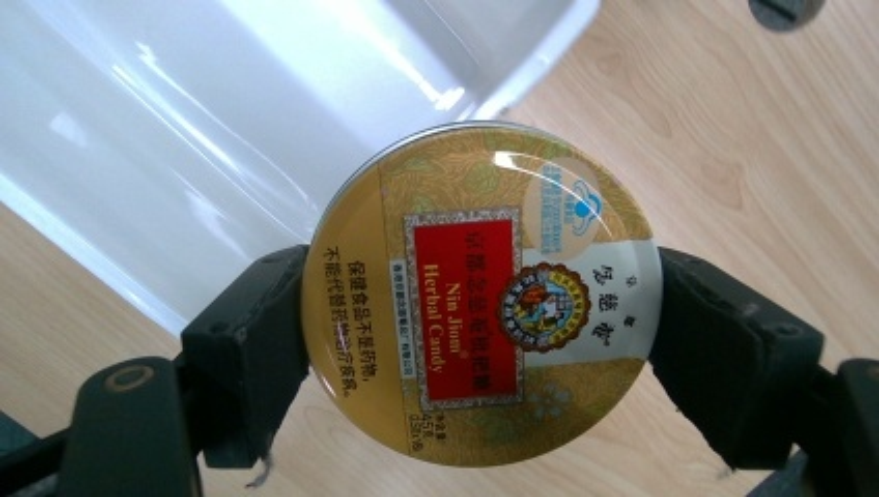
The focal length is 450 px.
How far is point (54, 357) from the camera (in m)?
0.267
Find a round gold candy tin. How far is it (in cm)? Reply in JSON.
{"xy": [484, 284], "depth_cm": 8.1}
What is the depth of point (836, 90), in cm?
27.4
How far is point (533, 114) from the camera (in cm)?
26.3
